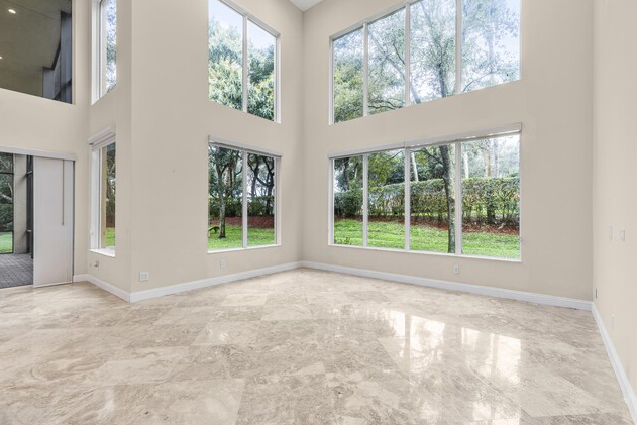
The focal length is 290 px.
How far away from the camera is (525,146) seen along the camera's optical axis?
12.7ft

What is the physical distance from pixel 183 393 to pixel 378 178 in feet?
14.8

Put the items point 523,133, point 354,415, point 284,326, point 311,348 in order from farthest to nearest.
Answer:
point 523,133, point 284,326, point 311,348, point 354,415

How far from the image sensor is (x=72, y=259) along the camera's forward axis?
485 cm

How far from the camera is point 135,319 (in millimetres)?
3177

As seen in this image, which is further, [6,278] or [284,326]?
[6,278]

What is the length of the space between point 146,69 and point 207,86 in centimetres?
90

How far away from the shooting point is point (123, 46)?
3.91 meters

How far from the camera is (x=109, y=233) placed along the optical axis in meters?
4.65

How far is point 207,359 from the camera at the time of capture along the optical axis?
91.1 inches

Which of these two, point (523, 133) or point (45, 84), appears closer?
point (523, 133)

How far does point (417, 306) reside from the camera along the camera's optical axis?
11.9 feet

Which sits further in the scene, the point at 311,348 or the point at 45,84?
the point at 45,84

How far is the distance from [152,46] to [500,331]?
544cm

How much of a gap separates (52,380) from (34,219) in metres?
3.69

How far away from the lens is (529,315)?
331 cm

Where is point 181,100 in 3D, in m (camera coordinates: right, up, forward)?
(-2.03, 1.66, 4.30)

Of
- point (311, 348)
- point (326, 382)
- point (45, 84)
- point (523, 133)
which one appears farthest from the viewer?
point (45, 84)

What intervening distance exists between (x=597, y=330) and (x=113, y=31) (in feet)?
24.4

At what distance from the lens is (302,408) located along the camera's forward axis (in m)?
1.75

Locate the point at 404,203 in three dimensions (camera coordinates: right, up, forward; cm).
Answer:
(151, 16, 513)

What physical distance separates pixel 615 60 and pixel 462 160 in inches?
85.0

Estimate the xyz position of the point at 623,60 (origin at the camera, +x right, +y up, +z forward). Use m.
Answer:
(2.28, 1.14, 2.17)
